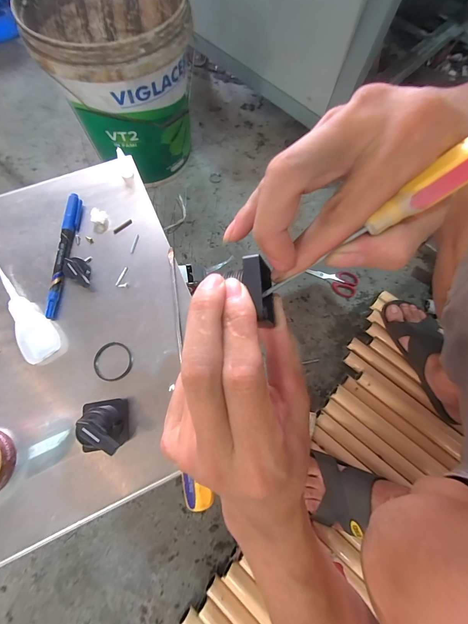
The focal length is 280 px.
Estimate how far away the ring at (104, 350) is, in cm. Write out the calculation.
Edges: (113, 341), (113, 382)
True span parallel to the image plane ≈ 3.8 cm
Span in pixels = 382 − 341 = 41 px
Depth = focal length × true span ÷ span in pixels = 280 × 3.8 ÷ 41 = 26.0 cm
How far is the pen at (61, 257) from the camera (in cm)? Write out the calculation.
Edges: (77, 195), (51, 320)
True span parallel to the image plane ≈ 13.3 cm
Span in pixels = √((77 − 51)² + (320 − 195)²) = 128 px
Depth = focal length × true span ÷ span in pixels = 280 × 13.3 ÷ 128 = 29.1 cm
